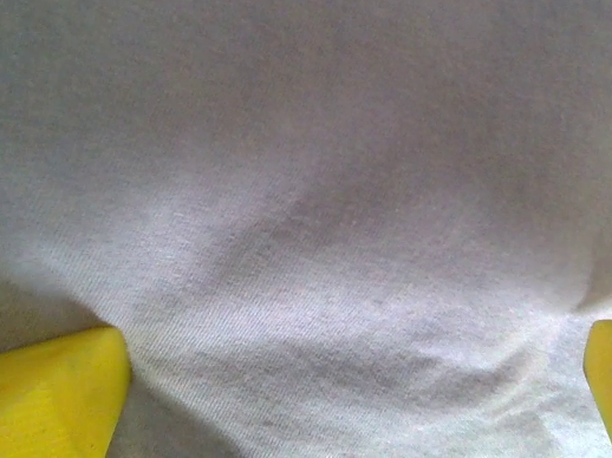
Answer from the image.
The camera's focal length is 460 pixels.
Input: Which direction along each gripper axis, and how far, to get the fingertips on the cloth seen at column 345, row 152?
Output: left 0.002 meters, up 0.034 meters, forward 0.020 meters
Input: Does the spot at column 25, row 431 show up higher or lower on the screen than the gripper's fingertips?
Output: lower
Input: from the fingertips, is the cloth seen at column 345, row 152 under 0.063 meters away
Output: yep
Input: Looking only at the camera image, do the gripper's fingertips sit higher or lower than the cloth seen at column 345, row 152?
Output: lower
